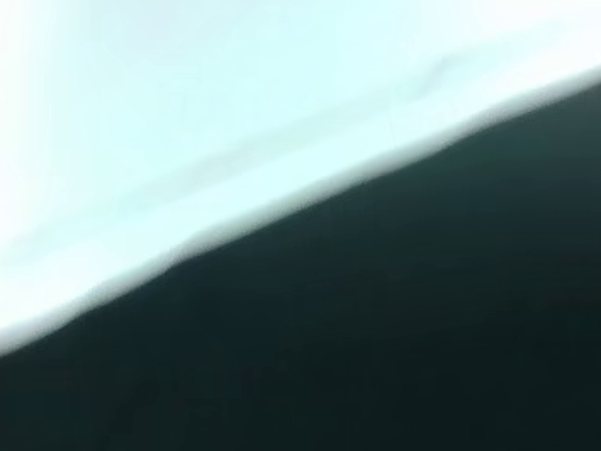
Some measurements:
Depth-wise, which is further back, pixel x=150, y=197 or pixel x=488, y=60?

Pixel x=150, y=197

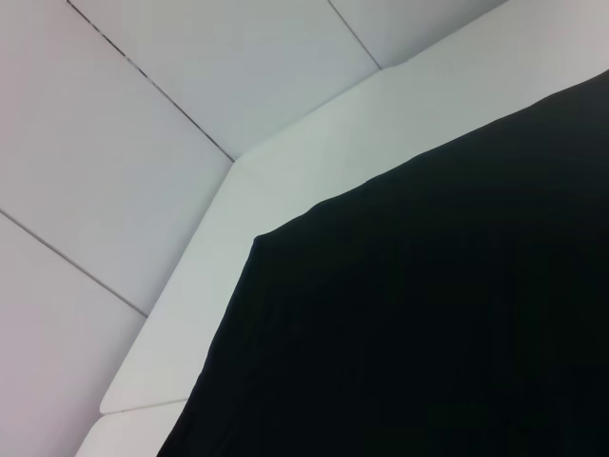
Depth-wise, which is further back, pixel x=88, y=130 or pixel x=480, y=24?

Pixel x=88, y=130

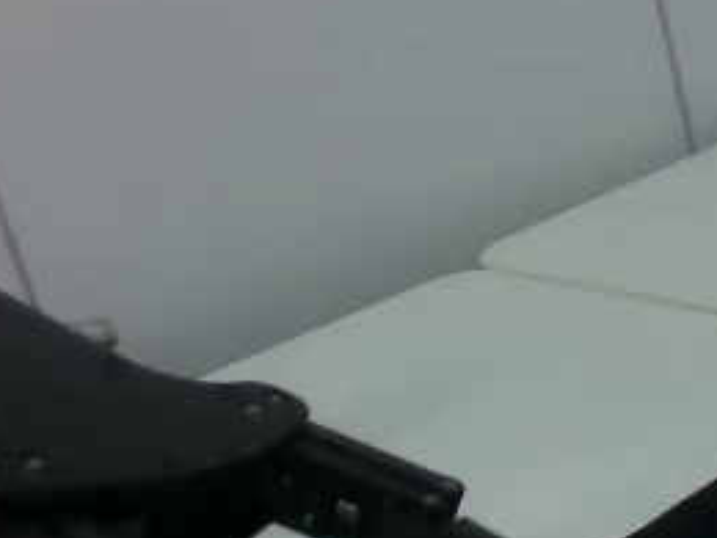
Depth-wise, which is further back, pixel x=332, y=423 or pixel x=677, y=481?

Pixel x=332, y=423

